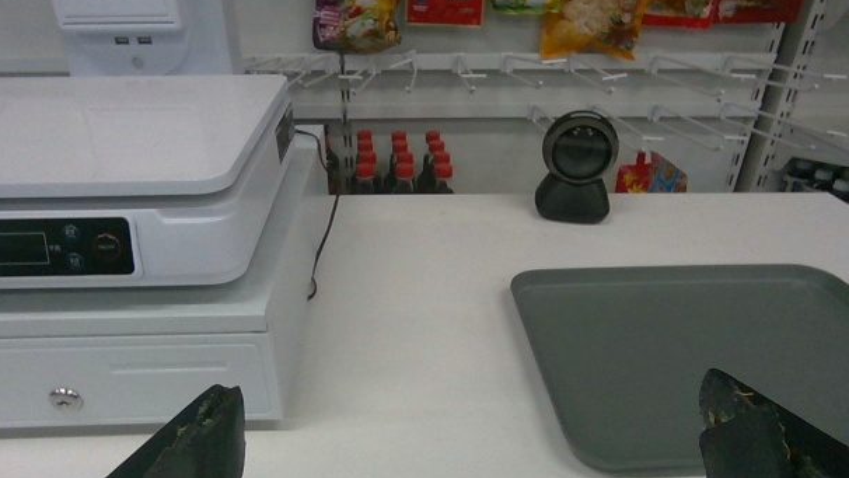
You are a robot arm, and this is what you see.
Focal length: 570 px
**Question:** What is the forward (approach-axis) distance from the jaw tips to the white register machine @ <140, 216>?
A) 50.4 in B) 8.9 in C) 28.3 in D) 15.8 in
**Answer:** B

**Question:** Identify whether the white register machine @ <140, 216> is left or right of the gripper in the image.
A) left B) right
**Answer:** A

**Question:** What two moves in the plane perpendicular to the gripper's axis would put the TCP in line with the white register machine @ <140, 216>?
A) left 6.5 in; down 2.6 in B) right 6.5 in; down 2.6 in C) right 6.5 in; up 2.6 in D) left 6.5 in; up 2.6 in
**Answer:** A

